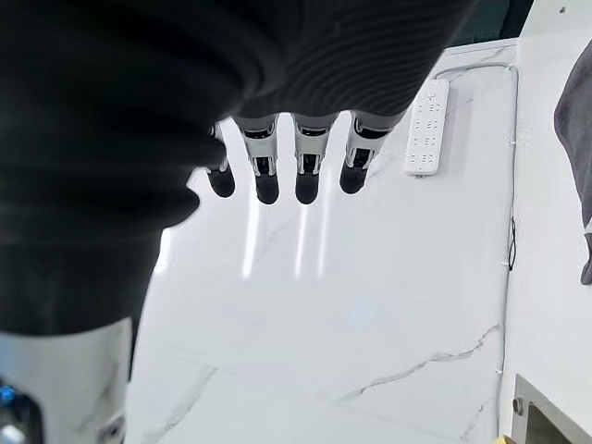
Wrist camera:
Looking through the camera, pixel (65,385) is about 0.062 m away.
The z-distance from the camera to pixel (235,289) is 0.869 m.
The z-distance from the camera to pixel (422,309) is 0.676 m.
Pixel (65,385) and pixel (409,257) sit about 0.726 m from each other.
Comparing pixel (485,364) with pixel (292,29), the object at greater depth is pixel (485,364).
